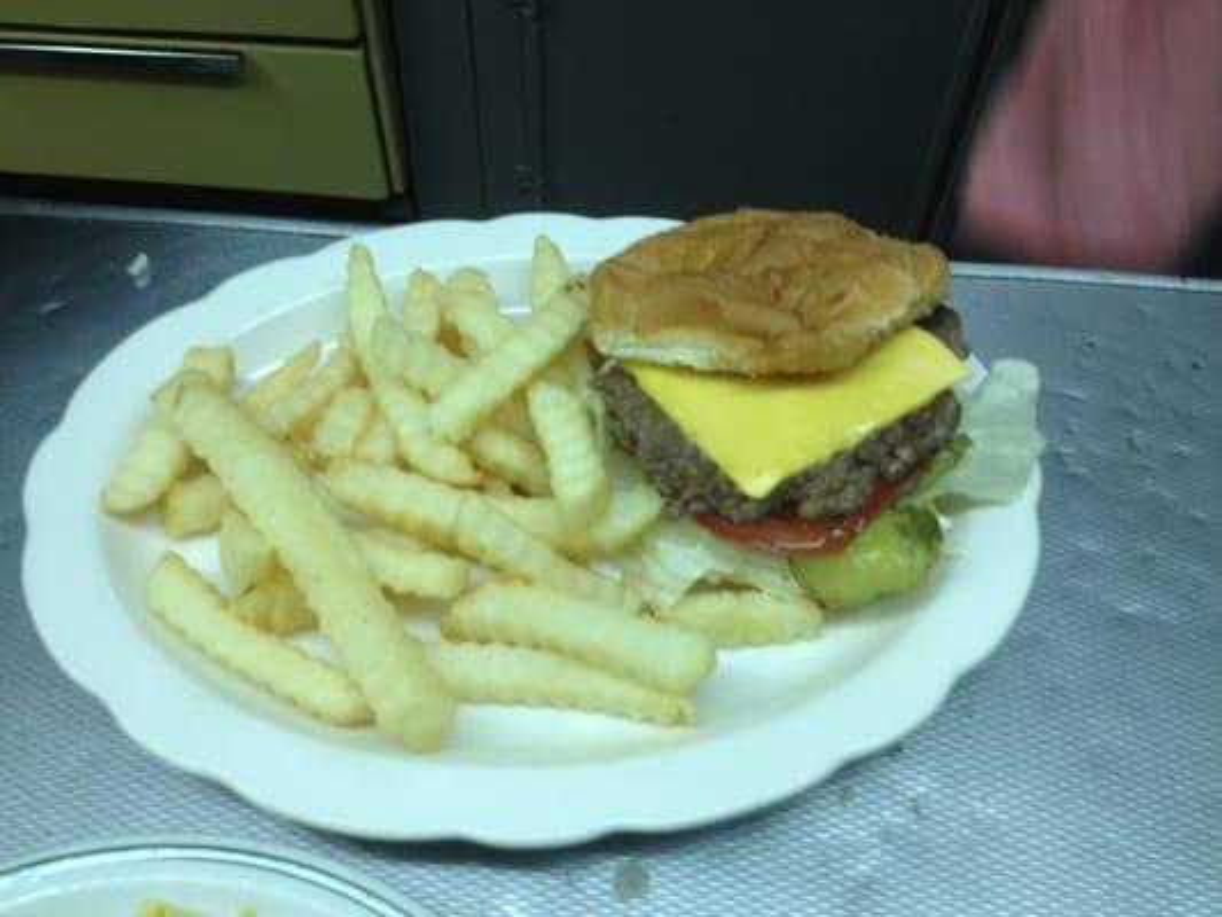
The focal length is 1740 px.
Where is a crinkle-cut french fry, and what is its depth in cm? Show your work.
Location: (317, 565)
Endpoints: (193, 386), (441, 739)
Span in the image = √((441 - 193)² + (739 - 386)²) = 431 px
Physical span ≈ 11.7 cm
Depth = focal length · physical span / span in the image = 1740 · 11.7 / 431 = 47.2 cm
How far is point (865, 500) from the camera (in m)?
0.513
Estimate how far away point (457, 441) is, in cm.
51.2
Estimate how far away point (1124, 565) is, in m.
0.557
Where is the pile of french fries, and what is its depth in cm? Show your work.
Location: (425, 519)
Endpoints: (143, 429), (817, 629)
Span in the image = √((817 - 143)² + (629 - 429)²) = 703 px
Physical span ≈ 20.0 cm
Depth = focal length · physical span / span in the image = 1740 · 20.0 / 703 = 49.5 cm
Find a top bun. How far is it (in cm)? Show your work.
Location: (760, 294)
Endpoints: (590, 308), (948, 280)
Span in the image = √((948 - 590)² + (308 - 280)²) = 359 px
Physical span ≈ 10.9 cm
Depth = focal length · physical span / span in the image = 1740 · 10.9 / 359 = 52.8 cm
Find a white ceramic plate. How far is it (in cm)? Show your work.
Location: (484, 750)
Endpoints: (30, 516), (966, 750)
Span in the image = √((966 - 30)² + (750 - 516)²) = 965 px
Physical span ≈ 26.6 cm
Depth = focal length · physical span / span in the image = 1740 · 26.6 / 965 = 48.0 cm
